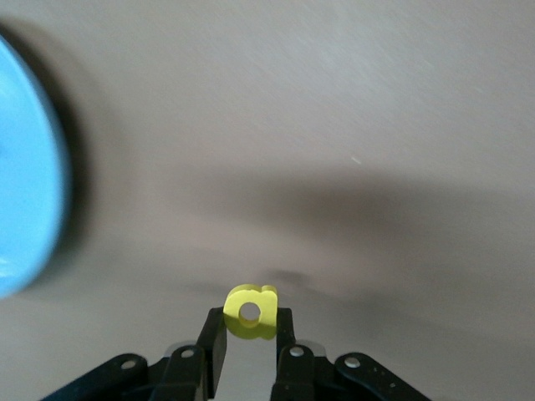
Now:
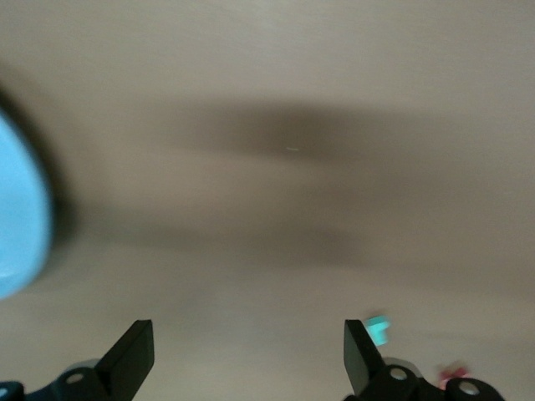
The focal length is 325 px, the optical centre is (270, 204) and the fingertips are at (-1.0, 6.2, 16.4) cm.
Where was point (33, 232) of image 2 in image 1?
[40, 235]
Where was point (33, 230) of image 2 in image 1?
[40, 232]
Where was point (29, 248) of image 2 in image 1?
[33, 250]
